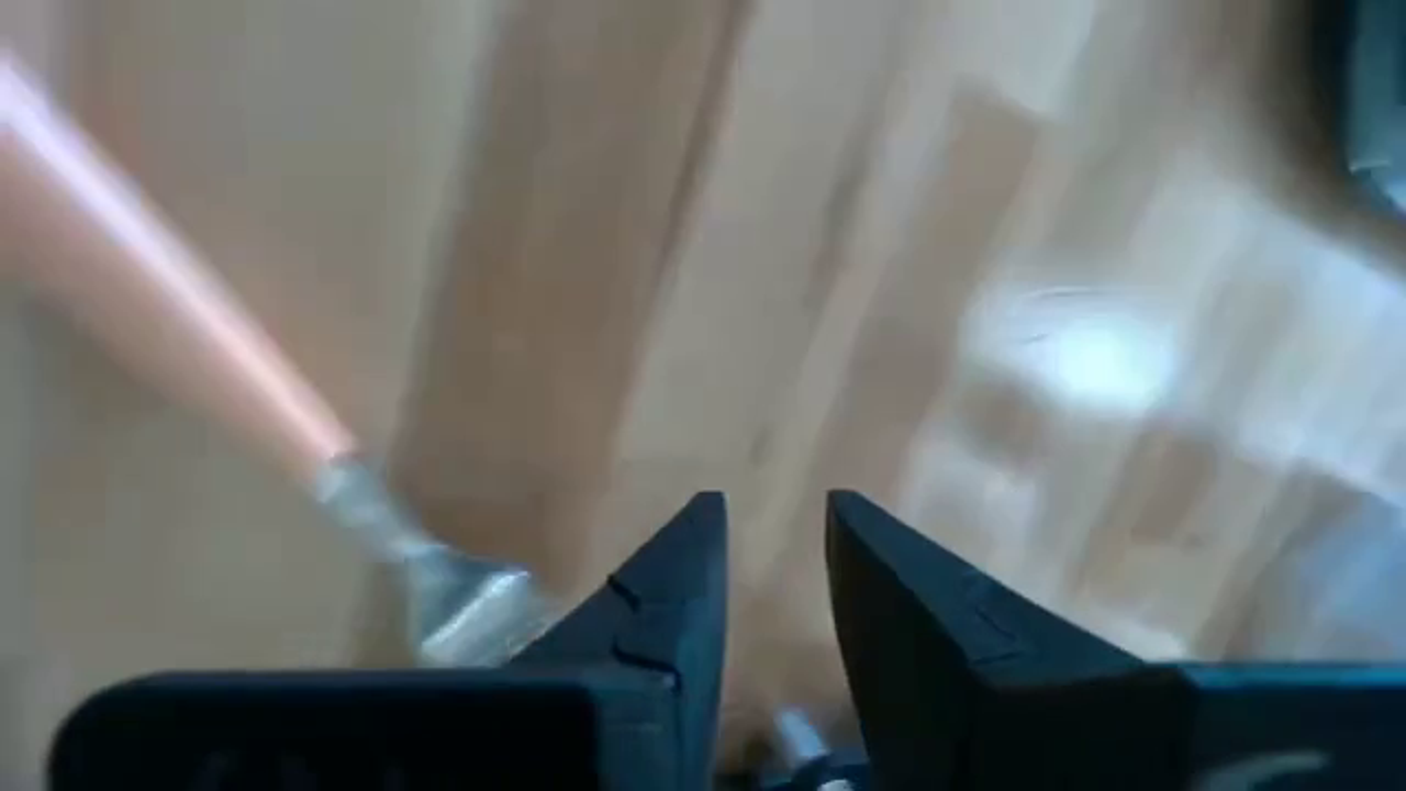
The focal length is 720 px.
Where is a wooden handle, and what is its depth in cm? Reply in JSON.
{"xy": [110, 262], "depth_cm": 10.7}
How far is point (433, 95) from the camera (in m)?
0.117
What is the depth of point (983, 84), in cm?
16.4
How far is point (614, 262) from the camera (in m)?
0.141
